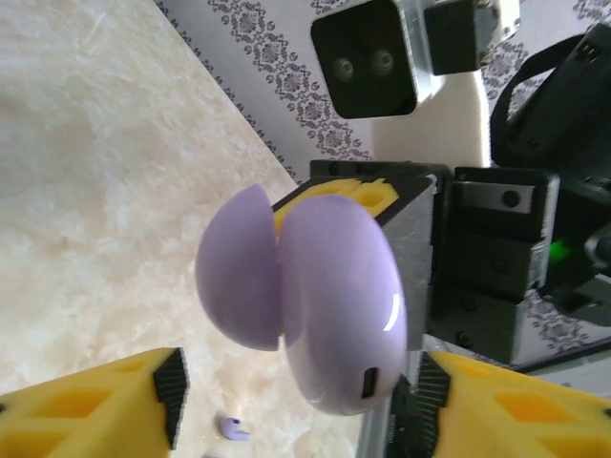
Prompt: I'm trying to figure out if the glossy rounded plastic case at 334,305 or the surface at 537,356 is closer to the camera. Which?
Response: the glossy rounded plastic case at 334,305

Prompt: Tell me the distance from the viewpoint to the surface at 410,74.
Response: ~13.0 cm

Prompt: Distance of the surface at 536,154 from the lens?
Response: ~17.4 cm

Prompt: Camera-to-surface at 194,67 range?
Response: ~55.9 cm

